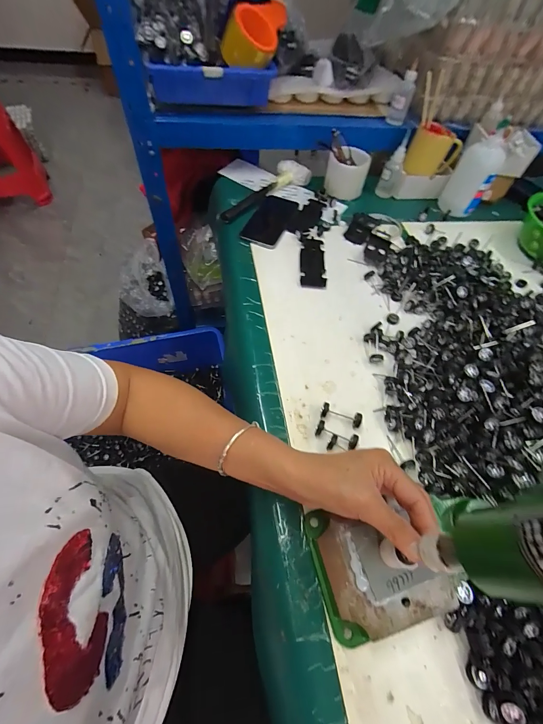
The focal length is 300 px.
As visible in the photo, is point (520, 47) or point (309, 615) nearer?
point (309, 615)

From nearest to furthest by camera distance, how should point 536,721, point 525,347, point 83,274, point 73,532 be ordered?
1. point 73,532
2. point 536,721
3. point 525,347
4. point 83,274

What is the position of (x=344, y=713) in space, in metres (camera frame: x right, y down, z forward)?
(0.063, 0.304, 0.264)

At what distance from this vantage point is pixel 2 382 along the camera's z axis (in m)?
0.208

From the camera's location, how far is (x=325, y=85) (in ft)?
2.250

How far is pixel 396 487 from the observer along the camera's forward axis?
26.1 centimetres

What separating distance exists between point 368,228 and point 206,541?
0.677 m

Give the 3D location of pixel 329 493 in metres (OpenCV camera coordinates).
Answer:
(0.049, 0.111, 0.258)

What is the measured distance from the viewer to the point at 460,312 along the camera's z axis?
0.498 m

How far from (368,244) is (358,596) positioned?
567mm

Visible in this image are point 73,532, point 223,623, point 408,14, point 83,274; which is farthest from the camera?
point 83,274

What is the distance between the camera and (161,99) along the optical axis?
598 mm

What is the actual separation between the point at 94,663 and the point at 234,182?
786 mm

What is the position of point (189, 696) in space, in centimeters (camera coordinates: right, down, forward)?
(-10.4, 42.4, 38.6)

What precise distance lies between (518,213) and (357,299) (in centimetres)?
55.7

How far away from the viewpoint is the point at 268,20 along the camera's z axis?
1.950ft

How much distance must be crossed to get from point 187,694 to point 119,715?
0.796 ft

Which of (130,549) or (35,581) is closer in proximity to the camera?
(35,581)

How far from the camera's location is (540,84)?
2.276 ft

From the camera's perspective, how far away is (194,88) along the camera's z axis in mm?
584

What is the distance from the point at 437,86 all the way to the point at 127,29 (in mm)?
608

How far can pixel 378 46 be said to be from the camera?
25.18 inches

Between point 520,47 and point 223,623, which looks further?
point 520,47
